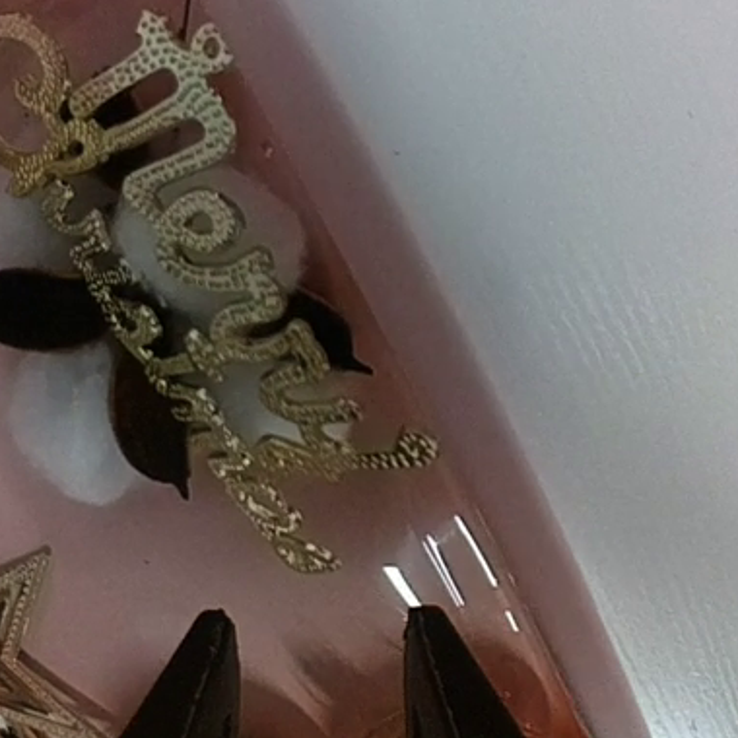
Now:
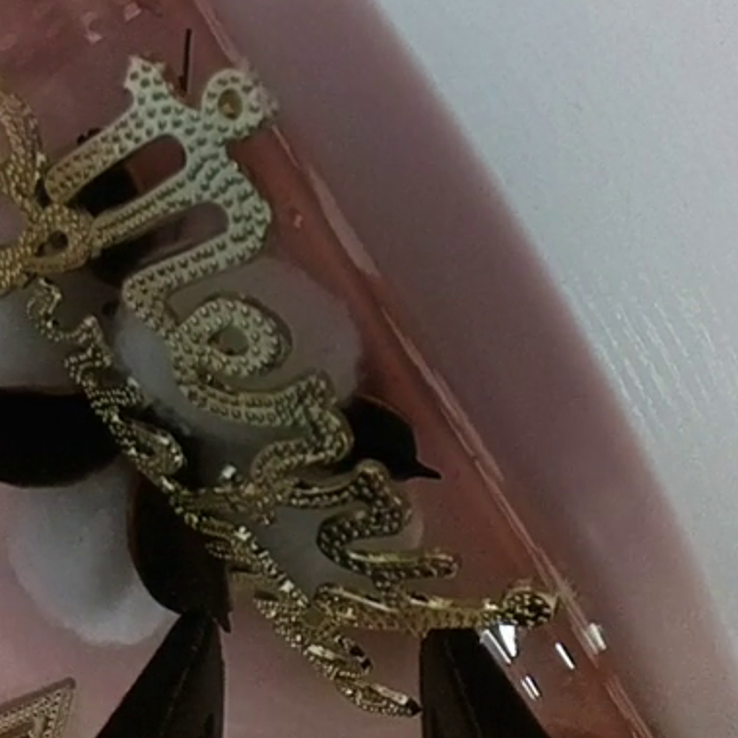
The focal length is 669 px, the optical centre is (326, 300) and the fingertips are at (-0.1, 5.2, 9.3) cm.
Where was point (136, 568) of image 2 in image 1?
[114, 431]
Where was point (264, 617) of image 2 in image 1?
[215, 477]
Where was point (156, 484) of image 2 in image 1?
[135, 355]
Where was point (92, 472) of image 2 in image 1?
[85, 344]
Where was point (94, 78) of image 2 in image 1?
[112, 24]
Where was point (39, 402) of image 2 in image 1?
[47, 282]
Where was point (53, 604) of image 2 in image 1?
[42, 459]
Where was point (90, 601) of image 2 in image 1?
[73, 457]
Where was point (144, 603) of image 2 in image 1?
[118, 463]
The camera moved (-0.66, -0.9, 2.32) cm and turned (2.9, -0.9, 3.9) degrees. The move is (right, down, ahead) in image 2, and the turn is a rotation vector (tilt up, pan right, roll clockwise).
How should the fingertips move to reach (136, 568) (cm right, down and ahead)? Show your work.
Same point in image 1: (114, 431)
Lens distortion: too large to triangulate
Estimated depth ~ 9.7 cm
Right of the camera ~ -3.0 cm
Down from the camera ~ 4.2 cm
Offset = (right, down, depth) - fingertips = (-3.0, 4.2, 9.7) - (-0.1, 5.2, 9.3) = (-2.9, -1.0, 0.4) cm
Between the fingers? maybe
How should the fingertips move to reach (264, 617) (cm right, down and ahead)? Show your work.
Same point in image 1: (215, 477)
Lens distortion: too large to triangulate
Estimated depth ~ 11.2 cm
Right of the camera ~ -1.1 cm
Down from the camera ~ 5.8 cm
Offset = (right, down, depth) - fingertips = (-1.1, 5.8, 11.2) - (-0.1, 5.2, 9.3) = (-1.0, 0.6, 1.9) cm
Between the fingers? maybe
